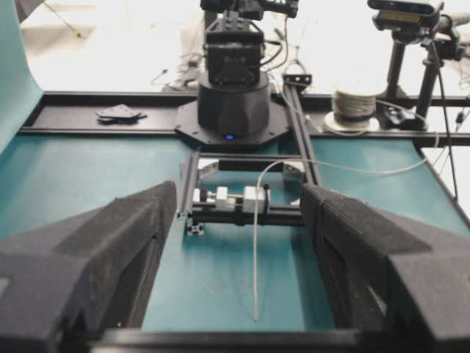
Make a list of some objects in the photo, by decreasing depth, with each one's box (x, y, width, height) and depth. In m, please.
- wire spool: [324, 85, 56, 47]; 0.824 m
- small metal bracket: [283, 161, 23, 20]; 0.687 m
- small metal bracket: [198, 158, 22, 22]; 0.677 m
- black aluminum frame: [178, 152, 126, 75]; 0.578 m

